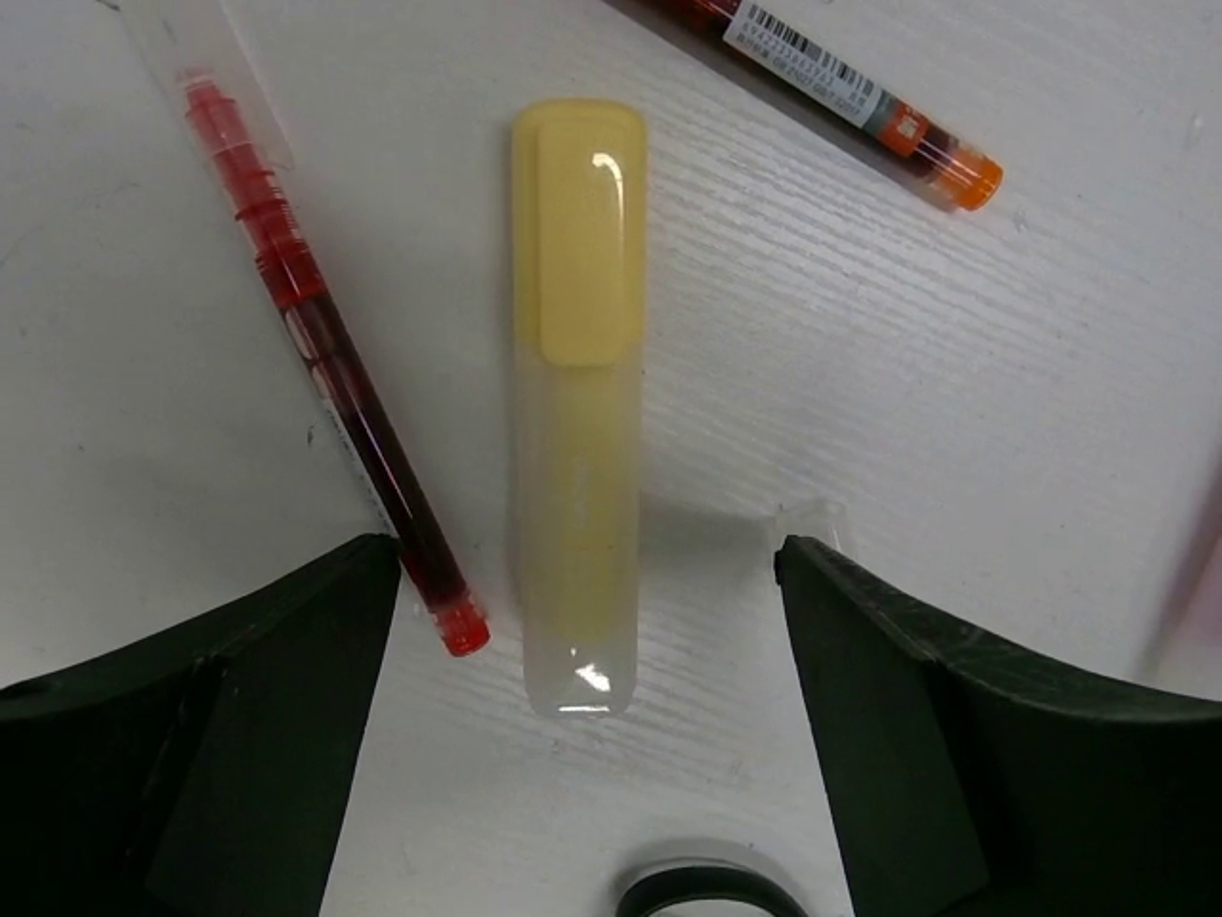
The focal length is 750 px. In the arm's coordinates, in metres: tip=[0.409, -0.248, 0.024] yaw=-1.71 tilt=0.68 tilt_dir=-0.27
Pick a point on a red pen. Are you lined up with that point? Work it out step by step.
Red pen: pixel (188, 39)
Going straight down, the gripper lands at: (587, 550)
Error right in the image ≈ -0.067 m
Error up in the image ≈ 0.093 m
Image right, in the arm's axes = (cos(yaw), sin(yaw)) = (cos(-1.71), sin(-1.71)) = (-0.139, -0.990)
Image up, in the arm's axes = (-sin(yaw), cos(yaw)) = (0.990, -0.139)
Move = error right · image right + error up · image up = -0.067 · (-0.139, -0.990) + 0.093 · (0.990, -0.139) = (0.101, 0.053) m
New position = tip + move = (0.409, -0.248) + (0.101, 0.053) = (0.510, -0.195) m
Distance to move = √(0.101² + 0.053²) = 0.114 m
Lined up (within 0.02 m)? 0.114 ≥ 0.02, so no
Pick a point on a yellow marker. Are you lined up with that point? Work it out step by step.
Yellow marker: pixel (579, 151)
Going straight down, the gripper lands at: (587, 550)
Error right in the image ≈ 0.000 m
Error up in the image ≈ 0.073 m
Image right, in the arm's axes = (cos(yaw), sin(yaw)) = (cos(-1.71), sin(-1.71)) = (-0.139, -0.990)
Image up, in the arm's axes = (-sin(yaw), cos(yaw)) = (0.990, -0.139)
Move = error right · image right + error up · image up = 0.000 · (-0.139, -0.990) + 0.073 · (0.990, -0.139) = (0.072, -0.010) m
New position = tip + move = (0.409, -0.248) + (0.072, -0.010) = (0.481, -0.258) m
Distance to move = √(0.072² + (-0.010)²) = 0.073 m
Lined up (within 0.02 m)? 0.073 ≥ 0.02, so no
